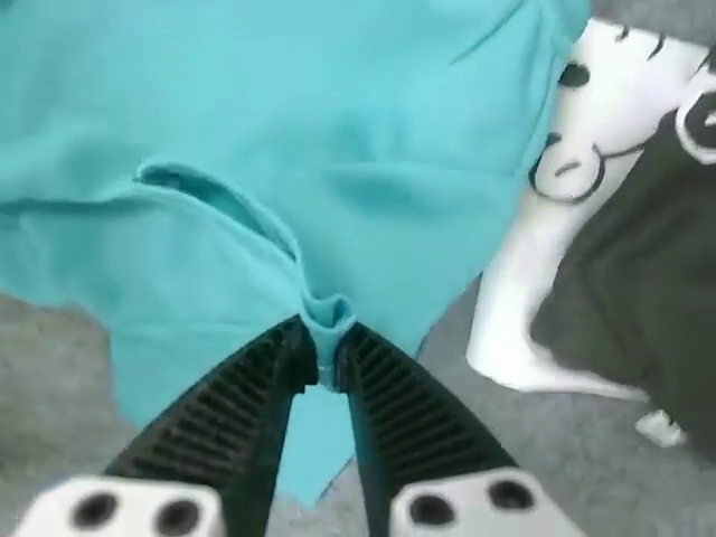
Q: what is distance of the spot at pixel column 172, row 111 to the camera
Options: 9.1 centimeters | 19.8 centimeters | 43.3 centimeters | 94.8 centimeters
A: 19.8 centimeters
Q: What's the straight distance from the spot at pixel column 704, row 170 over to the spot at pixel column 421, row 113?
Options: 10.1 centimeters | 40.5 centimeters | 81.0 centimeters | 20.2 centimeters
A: 10.1 centimeters
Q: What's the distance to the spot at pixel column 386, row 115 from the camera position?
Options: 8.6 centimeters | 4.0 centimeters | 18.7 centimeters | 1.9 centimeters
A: 18.7 centimeters
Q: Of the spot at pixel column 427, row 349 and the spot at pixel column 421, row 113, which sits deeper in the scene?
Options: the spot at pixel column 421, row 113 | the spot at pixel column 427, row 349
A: the spot at pixel column 427, row 349
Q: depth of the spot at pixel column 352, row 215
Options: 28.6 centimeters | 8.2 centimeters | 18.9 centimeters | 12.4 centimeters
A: 18.9 centimeters
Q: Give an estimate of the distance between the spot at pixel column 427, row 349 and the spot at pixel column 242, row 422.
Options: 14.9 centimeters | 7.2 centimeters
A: 14.9 centimeters
